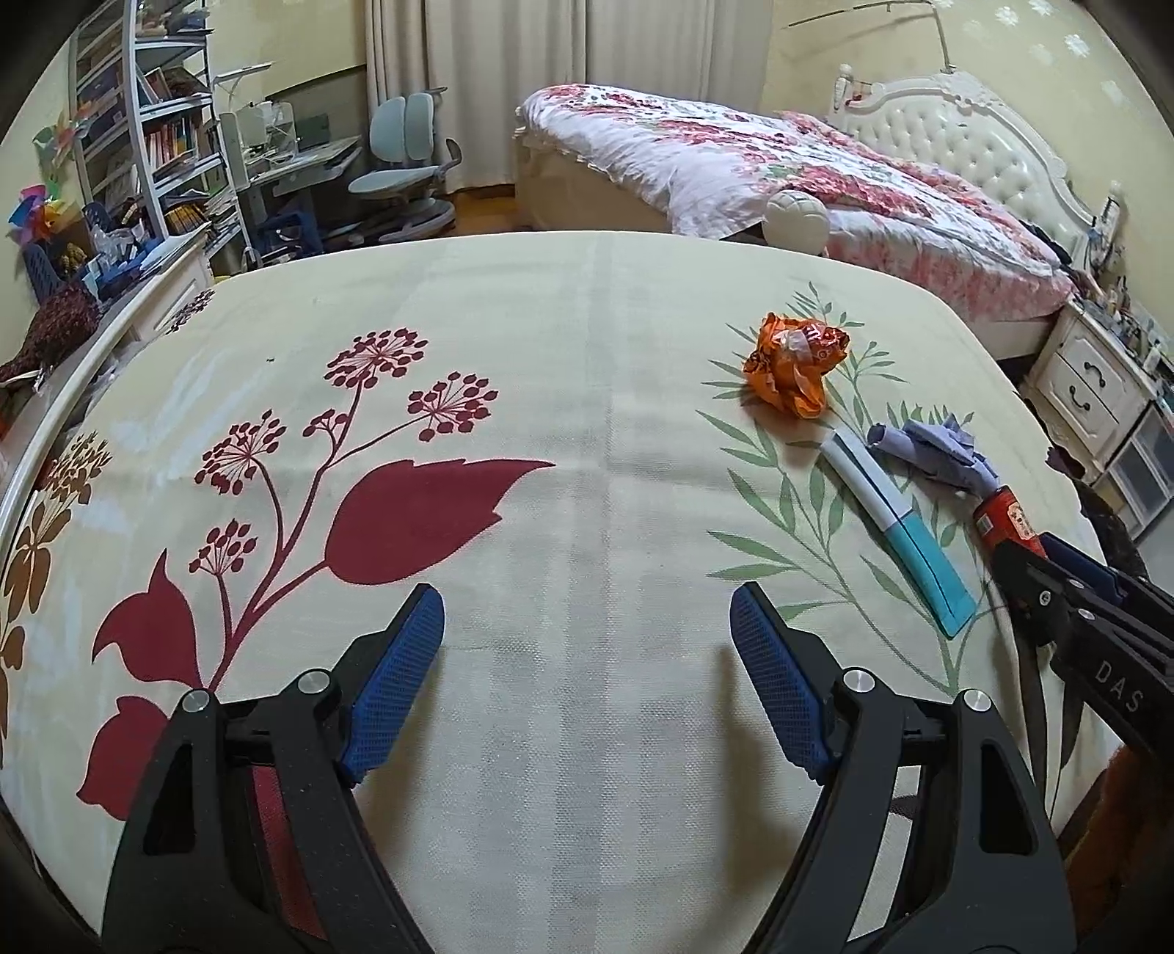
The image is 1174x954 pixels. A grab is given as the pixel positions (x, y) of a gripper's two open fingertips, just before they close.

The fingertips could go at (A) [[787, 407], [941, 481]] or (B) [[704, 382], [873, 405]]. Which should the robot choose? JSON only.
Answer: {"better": "B", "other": "finger_hits_object"}

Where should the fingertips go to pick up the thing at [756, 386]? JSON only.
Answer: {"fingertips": [[721, 361], [847, 417]]}

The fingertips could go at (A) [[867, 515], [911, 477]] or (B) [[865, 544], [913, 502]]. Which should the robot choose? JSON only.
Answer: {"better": "B", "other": "blocked"}

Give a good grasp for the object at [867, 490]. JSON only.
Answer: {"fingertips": [[864, 545], [913, 501]]}

